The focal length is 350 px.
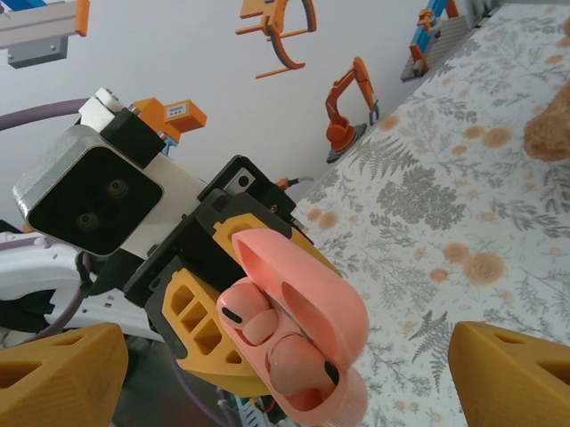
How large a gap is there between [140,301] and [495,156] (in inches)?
21.23

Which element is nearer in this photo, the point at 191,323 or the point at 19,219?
the point at 191,323

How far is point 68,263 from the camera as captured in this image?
0.325 metres

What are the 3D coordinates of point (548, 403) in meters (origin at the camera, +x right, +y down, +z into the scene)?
(0.046, 0.033, 0.061)

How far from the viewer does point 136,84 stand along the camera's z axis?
0.592m

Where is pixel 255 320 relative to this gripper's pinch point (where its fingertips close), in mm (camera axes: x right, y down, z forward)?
(-11, 1, 20)

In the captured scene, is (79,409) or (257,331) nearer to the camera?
(79,409)

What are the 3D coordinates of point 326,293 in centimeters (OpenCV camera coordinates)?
(1.0, 2.1, 9.0)

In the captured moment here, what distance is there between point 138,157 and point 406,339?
0.424 metres

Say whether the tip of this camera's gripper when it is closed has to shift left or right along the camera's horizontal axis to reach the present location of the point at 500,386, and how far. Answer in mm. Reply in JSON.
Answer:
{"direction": "right", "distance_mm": 45}

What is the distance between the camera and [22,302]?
40.5 centimetres

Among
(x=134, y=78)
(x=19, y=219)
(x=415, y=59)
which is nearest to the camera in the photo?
(x=134, y=78)

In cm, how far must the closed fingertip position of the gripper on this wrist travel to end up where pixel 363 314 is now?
2.2

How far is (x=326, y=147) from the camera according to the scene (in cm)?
80.0

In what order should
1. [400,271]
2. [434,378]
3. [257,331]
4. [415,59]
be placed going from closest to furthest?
[257,331] → [434,378] → [400,271] → [415,59]

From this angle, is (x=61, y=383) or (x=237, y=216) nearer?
(x=61, y=383)

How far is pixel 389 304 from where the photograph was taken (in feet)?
1.637

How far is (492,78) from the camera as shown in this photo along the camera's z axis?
61.0cm

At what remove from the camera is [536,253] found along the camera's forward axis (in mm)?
420

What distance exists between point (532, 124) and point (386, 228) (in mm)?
244

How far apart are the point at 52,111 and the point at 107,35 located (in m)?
0.446

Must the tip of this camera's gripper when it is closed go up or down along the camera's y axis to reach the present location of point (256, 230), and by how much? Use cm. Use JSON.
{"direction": "up", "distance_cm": 2.8}

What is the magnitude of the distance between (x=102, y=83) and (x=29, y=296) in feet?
1.156

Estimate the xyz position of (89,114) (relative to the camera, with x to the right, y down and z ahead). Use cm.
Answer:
(-9.0, -4.5, 15.9)

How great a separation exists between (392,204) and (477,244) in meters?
0.158

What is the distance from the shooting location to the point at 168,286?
15.5 cm

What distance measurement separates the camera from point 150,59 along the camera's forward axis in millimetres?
582
